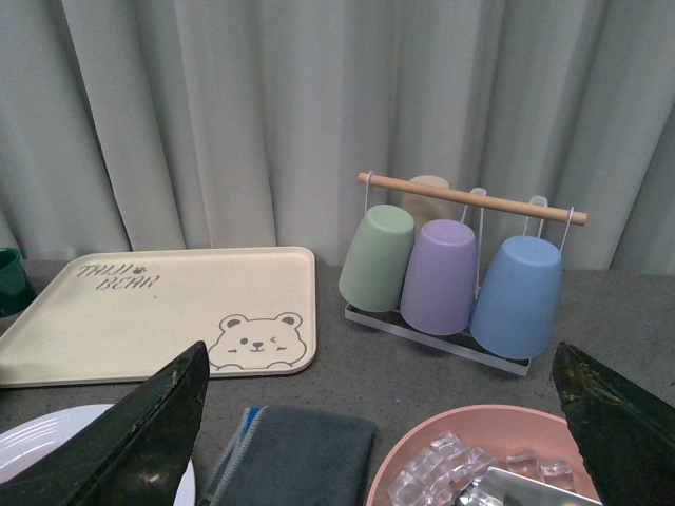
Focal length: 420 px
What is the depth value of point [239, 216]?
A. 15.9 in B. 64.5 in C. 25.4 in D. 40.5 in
C. 25.4 in
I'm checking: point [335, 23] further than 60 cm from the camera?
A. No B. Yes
A. No
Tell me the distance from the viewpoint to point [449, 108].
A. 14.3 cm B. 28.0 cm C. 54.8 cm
C. 54.8 cm
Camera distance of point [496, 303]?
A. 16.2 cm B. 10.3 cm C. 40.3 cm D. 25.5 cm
C. 40.3 cm
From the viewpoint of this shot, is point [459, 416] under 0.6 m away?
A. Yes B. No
A. Yes
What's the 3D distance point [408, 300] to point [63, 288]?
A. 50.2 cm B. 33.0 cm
A. 50.2 cm
